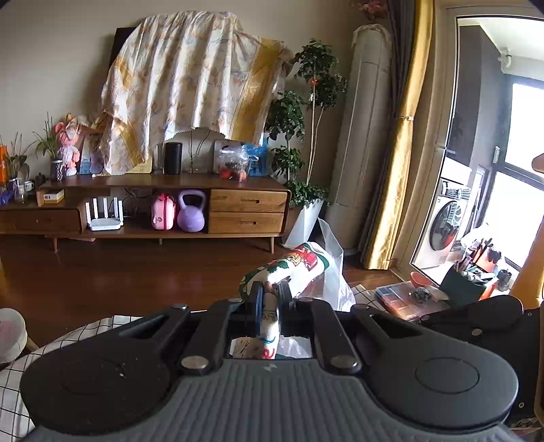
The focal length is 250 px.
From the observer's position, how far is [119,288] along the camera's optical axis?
1.222 metres

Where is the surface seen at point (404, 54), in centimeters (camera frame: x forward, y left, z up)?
(126.6, -93.0, 118.1)

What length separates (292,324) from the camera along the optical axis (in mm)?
96

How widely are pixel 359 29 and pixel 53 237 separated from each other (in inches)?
100.88

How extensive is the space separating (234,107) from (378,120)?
99.6 cm

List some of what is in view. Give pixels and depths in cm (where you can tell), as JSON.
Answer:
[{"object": "wooden TV cabinet", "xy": [143, 184], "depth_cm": 139.0}, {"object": "white Christmas-print cloth", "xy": [292, 264], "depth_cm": 15.9}, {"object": "bag", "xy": [335, 269]}, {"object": "draped sheet", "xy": [190, 85], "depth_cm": 139.4}]

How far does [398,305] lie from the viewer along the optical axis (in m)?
0.564

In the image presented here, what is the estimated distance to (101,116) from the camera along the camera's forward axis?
1260 mm

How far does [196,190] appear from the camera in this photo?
4.974 ft

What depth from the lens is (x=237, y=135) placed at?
1.636 m

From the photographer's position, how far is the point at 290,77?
1589mm

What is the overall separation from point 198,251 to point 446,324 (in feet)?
5.519

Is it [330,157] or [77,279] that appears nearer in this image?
[77,279]

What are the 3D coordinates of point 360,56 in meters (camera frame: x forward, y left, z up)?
(1.442, -0.653, 1.214)

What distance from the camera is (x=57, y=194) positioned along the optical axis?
1199 mm

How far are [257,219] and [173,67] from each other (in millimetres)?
1154

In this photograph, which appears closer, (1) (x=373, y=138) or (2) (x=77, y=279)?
(2) (x=77, y=279)

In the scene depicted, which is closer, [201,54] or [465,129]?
[201,54]
